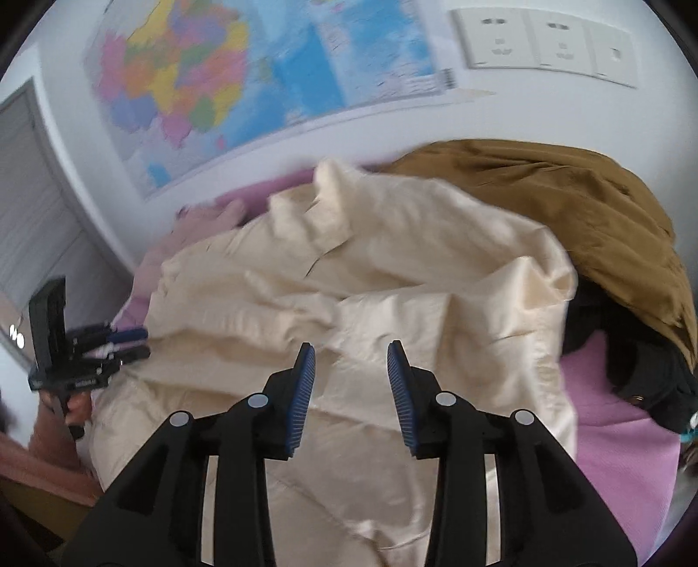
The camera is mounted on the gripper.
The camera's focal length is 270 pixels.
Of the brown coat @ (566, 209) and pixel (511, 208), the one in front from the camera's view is the brown coat @ (566, 209).
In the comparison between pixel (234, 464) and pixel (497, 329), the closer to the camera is pixel (234, 464).
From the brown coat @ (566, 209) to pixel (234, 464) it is 23.4 centimeters.
